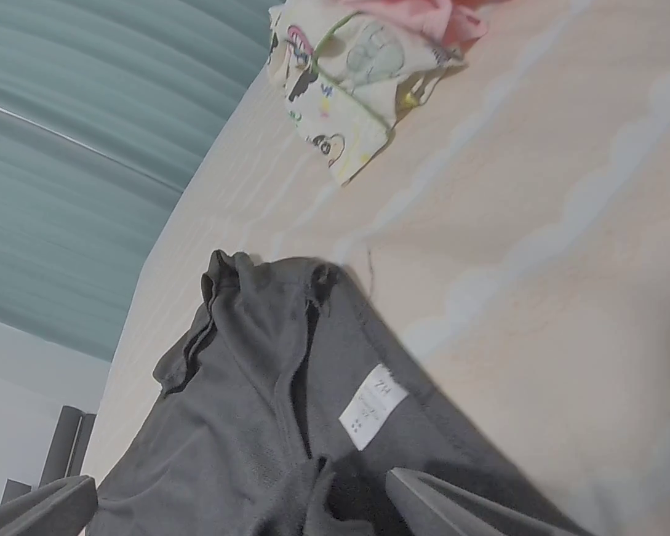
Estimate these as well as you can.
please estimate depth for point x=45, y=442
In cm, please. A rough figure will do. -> 131 centimeters
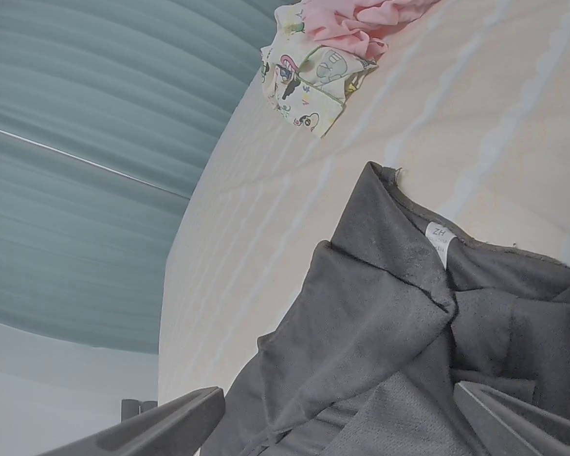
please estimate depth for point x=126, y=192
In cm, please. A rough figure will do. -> 153 centimeters
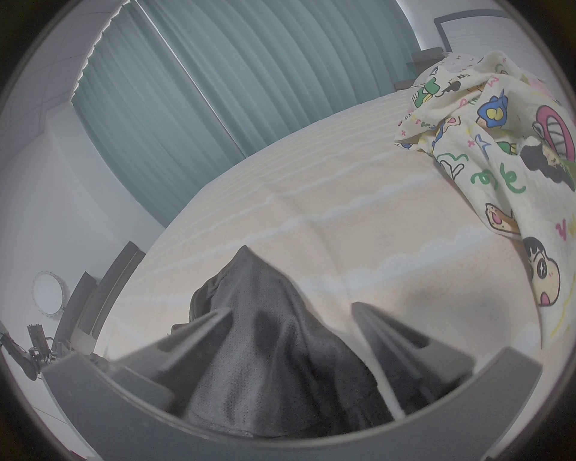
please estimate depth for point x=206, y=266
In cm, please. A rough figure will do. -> 20 centimeters
